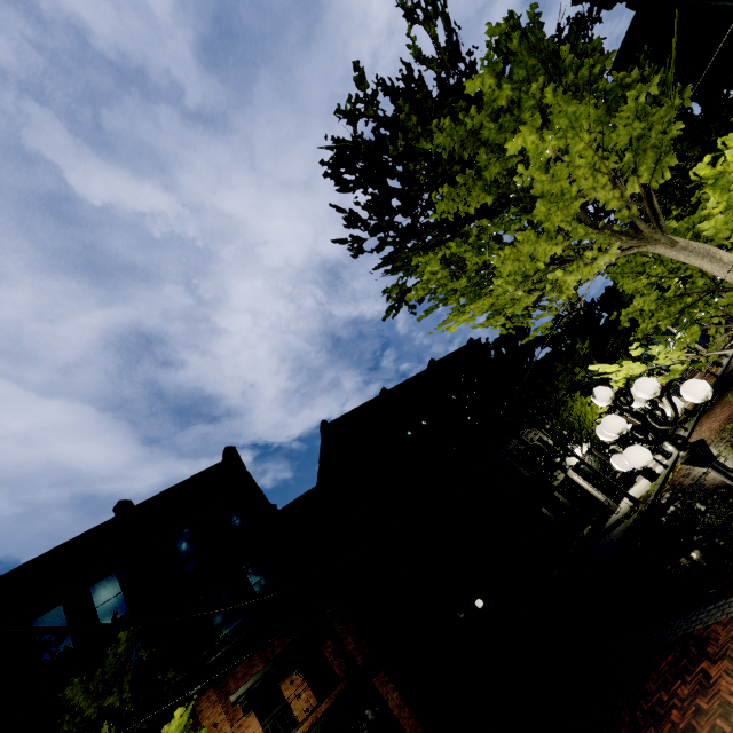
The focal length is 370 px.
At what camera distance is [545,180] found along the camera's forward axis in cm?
458

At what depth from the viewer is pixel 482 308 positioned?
683cm

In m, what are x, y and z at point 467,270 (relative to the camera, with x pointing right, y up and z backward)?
(1.51, 1.43, -5.48)

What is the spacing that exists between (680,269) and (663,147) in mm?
1956

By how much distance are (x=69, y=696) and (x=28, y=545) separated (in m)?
99.1

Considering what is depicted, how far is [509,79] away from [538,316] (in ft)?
13.6

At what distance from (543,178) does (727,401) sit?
21478 millimetres

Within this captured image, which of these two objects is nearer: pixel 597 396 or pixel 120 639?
pixel 597 396

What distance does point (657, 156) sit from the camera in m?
4.44

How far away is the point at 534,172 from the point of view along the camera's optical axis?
4559 millimetres

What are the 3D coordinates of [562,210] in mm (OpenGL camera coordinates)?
(2512, 2000, -4688)

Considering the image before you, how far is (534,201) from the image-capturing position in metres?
5.33

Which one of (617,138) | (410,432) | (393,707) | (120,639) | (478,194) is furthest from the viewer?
(410,432)

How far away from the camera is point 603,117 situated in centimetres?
433

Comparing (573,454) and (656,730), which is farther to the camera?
(573,454)

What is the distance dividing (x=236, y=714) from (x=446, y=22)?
1919cm

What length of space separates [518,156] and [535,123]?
2.24 feet

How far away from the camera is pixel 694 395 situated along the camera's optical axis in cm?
369

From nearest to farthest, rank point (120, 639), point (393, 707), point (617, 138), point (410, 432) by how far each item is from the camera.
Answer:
1. point (617, 138)
2. point (120, 639)
3. point (393, 707)
4. point (410, 432)

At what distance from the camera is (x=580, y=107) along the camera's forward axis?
4.30 m

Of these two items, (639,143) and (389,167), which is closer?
(639,143)

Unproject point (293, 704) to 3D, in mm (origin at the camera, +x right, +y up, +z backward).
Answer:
(-2561, -11918, -12906)

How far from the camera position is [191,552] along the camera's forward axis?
53.1 ft
